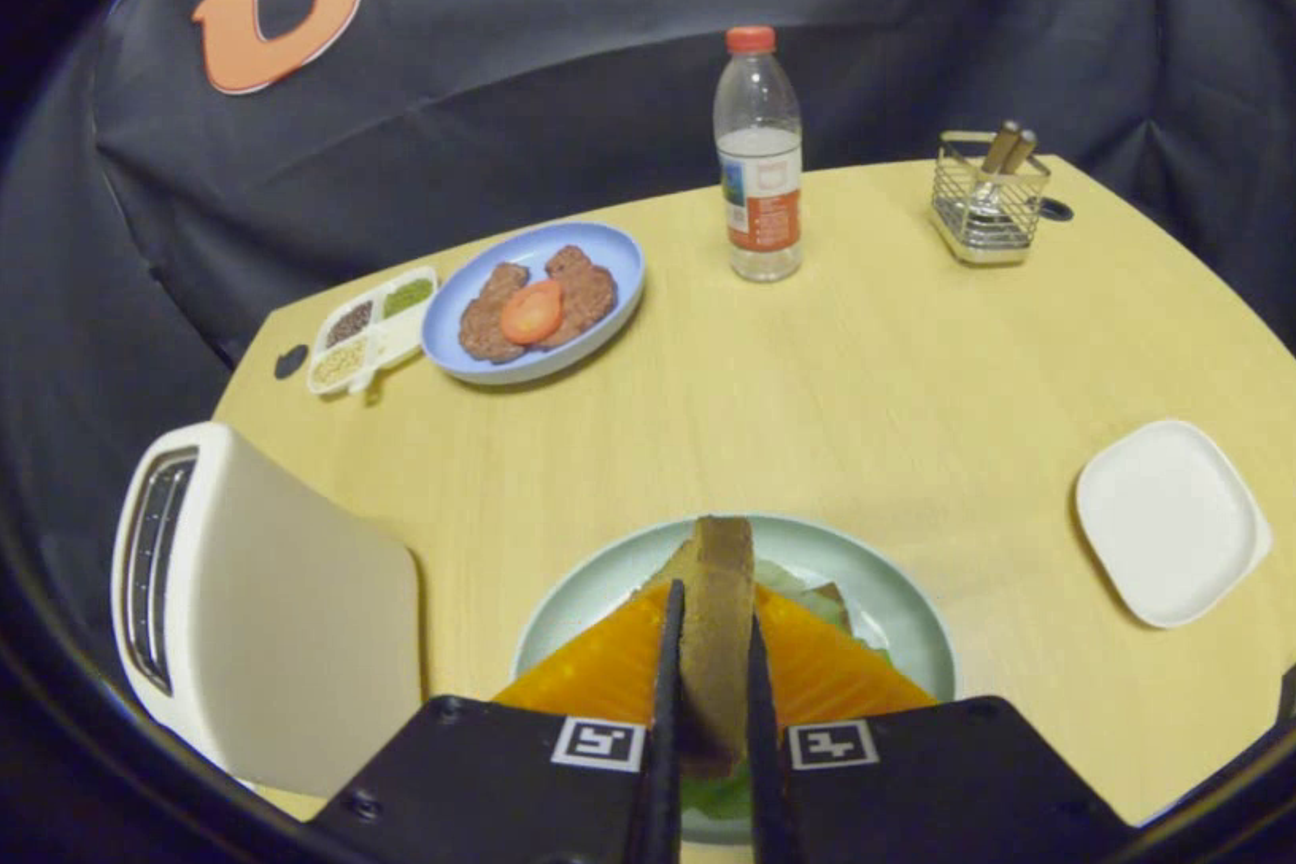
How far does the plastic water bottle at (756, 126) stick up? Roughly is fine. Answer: About 237 millimetres
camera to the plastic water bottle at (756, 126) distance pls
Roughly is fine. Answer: About 322 millimetres
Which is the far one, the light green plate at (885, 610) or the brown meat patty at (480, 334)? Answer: The brown meat patty
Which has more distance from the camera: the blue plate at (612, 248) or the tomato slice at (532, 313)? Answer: The blue plate
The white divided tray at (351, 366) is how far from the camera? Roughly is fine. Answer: About 390 millimetres
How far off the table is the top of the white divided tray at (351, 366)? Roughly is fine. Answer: About 24 millimetres
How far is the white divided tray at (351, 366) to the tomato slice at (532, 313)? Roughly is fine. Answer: About 203 millimetres
